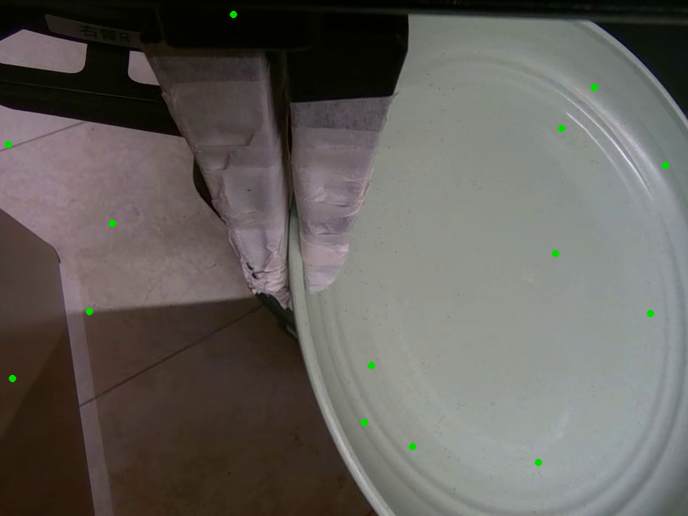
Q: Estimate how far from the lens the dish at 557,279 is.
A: Roughly 7.4 inches
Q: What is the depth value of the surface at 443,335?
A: Roughly 6.4 inches
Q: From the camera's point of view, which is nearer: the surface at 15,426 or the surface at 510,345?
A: The surface at 510,345
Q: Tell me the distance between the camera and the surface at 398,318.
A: Roughly 6.1 inches
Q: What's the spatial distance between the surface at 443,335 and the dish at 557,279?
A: Roughly 2.3 inches
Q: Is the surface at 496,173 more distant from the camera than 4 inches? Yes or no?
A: Yes
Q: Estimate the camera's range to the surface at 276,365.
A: Roughly 25.6 inches
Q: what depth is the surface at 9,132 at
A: Roughly 23.2 inches
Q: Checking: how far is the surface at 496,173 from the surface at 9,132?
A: Roughly 25.8 inches
